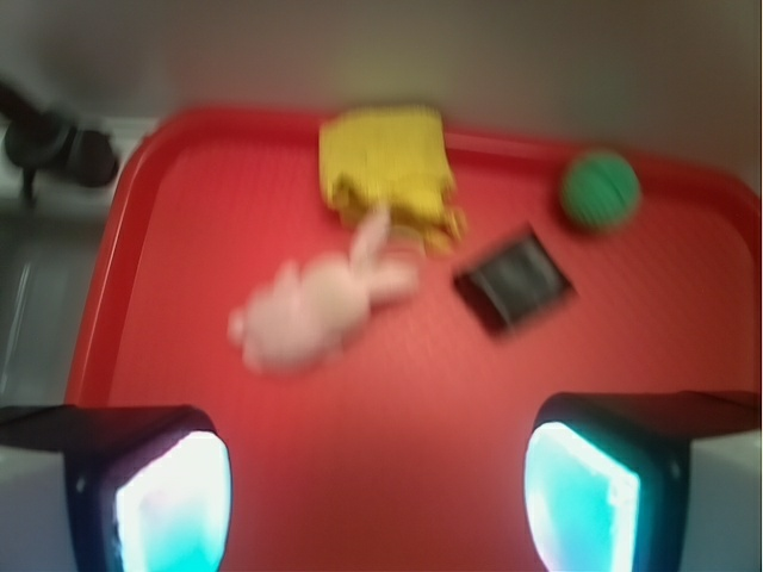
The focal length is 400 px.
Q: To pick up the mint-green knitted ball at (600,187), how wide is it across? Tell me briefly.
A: 4.1 cm wide.
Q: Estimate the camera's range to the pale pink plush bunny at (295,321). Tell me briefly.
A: Depth: 19.1 cm.
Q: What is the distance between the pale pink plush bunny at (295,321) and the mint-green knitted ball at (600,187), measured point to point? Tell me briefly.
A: Somewhere around 17.5 cm.
